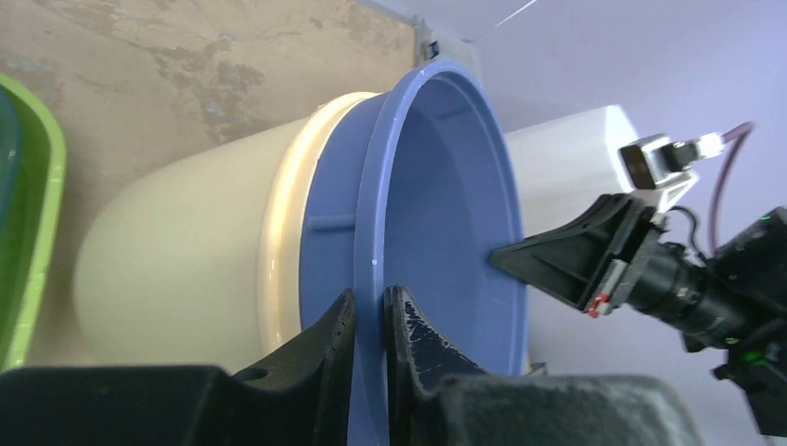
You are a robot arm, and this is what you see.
Can you tell me the distance from the gripper's fingers to the green tray at 33,208 (millimeters)? Answer: 292 mm
Could you tell me how far to the left or right the large container at 406,213 is from the fingers (millimeters)? Answer: Right 13 mm
Would the hand remain short of the large container at 406,213 following a 250 mm forward move along its axis? Write 1 for yes and 0 for no. Answer: 0
